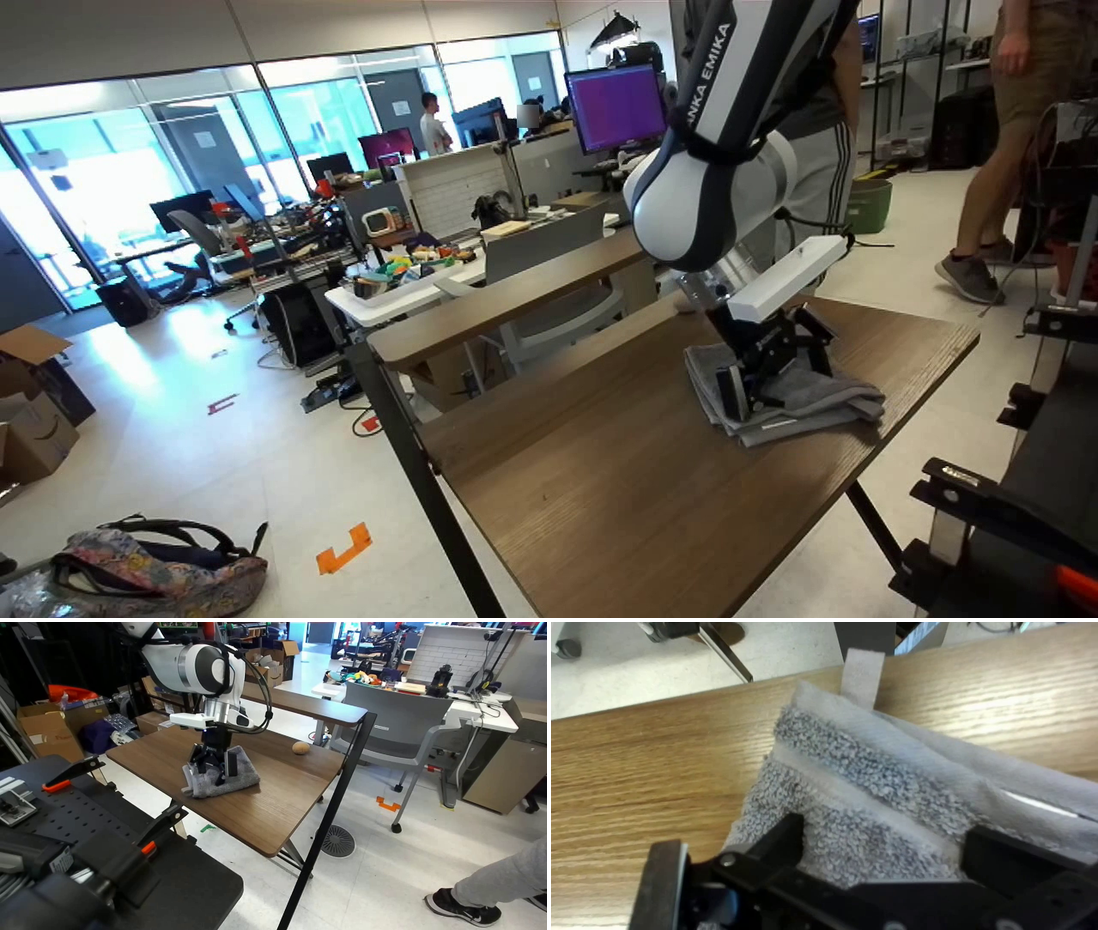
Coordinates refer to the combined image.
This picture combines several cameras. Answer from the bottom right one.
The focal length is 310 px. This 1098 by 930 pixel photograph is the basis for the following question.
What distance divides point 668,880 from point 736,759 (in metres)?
0.102

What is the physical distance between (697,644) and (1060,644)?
45.15 inches

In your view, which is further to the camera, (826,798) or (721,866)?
(826,798)

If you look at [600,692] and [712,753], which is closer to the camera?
[712,753]

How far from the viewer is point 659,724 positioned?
0.196 metres

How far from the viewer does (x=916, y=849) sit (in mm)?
128

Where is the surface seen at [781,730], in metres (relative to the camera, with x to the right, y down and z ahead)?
(-0.022, -0.024, 0.164)

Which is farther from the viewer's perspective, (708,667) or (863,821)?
(708,667)

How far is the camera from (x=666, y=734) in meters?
0.193

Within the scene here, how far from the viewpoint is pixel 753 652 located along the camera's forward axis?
1065mm

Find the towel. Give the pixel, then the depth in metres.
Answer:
[859,832], 0.122 metres

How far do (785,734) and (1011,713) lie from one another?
11.1 centimetres

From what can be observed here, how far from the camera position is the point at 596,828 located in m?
0.193

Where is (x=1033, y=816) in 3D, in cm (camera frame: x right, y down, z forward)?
(8.9, 1.7, 13.4)

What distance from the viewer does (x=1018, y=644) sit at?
15.7 centimetres

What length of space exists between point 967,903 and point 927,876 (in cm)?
2.9

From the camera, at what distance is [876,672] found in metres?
0.154

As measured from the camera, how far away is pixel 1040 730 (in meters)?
0.148
